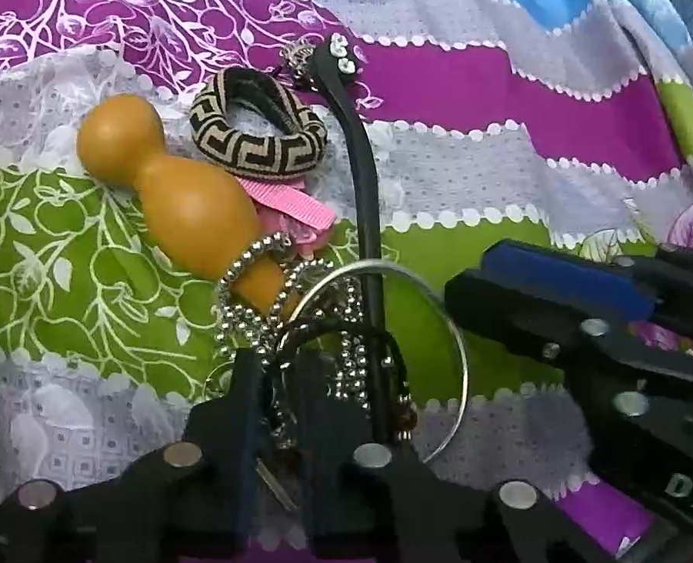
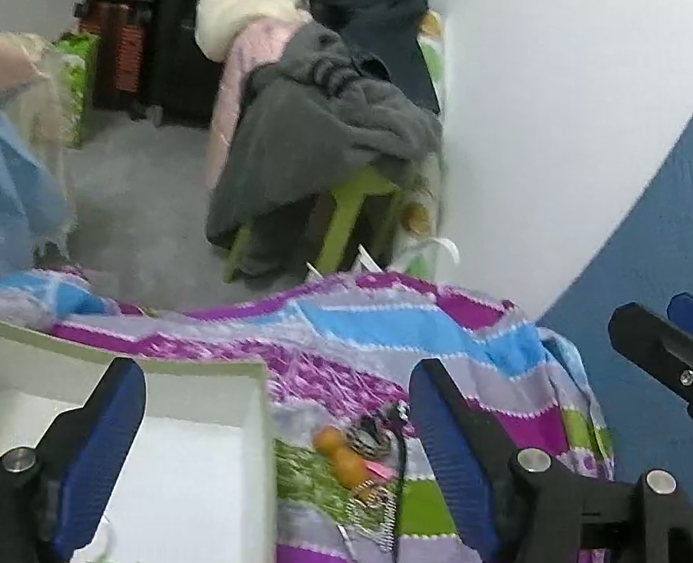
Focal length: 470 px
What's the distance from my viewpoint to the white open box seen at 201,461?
14.8 inches

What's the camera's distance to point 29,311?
14.7 inches

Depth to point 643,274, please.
19.5 inches

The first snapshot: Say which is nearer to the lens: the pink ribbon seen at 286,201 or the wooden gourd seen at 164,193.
the wooden gourd

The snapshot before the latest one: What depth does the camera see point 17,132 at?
4.6 inches

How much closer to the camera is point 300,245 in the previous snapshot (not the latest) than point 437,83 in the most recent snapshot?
35.8 inches

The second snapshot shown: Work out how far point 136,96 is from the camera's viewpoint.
60.4 inches

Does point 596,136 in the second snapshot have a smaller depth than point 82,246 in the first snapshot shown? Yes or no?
no

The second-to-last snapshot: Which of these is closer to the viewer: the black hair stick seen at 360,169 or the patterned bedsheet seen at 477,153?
the black hair stick

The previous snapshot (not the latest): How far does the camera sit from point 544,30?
10.7 inches

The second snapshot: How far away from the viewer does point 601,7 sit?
23.0 inches

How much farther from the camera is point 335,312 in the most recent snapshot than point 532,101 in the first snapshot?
12.9 inches

